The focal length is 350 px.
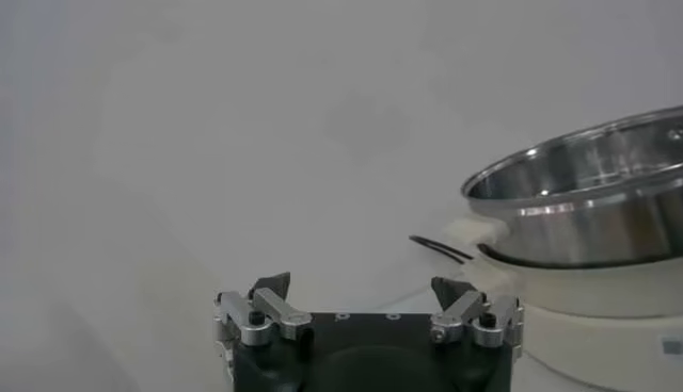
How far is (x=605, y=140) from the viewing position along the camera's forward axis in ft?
1.636

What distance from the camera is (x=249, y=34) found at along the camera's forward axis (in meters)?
0.599

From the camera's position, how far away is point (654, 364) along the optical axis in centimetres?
33.1

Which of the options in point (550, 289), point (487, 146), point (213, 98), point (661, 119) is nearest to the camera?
point (550, 289)

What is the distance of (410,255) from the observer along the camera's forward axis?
0.675 metres

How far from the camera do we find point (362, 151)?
64.2 centimetres

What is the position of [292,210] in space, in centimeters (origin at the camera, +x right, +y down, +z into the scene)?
(-9.1, 2.3, 63.5)

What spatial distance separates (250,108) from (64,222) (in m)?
0.366

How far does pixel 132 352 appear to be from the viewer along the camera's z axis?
62.0 cm

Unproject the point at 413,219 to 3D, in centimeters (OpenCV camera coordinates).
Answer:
(13.3, 4.3, 66.8)

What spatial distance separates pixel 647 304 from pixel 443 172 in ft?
1.270

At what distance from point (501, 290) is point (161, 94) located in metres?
0.593

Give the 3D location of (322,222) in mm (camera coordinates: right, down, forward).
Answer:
(-38, 45, 645)

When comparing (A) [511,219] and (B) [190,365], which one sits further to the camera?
(B) [190,365]

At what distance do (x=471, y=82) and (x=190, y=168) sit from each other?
533 mm

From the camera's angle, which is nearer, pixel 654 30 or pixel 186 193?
pixel 186 193

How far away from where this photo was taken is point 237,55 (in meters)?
0.599

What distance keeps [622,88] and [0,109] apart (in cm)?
112.2

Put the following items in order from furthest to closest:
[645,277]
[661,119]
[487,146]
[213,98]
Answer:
[487,146] → [213,98] → [661,119] → [645,277]

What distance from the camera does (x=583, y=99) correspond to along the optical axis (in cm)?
68.8

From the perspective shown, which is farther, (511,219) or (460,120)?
(460,120)

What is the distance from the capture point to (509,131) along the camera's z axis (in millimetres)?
676

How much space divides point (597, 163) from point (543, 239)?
0.802ft
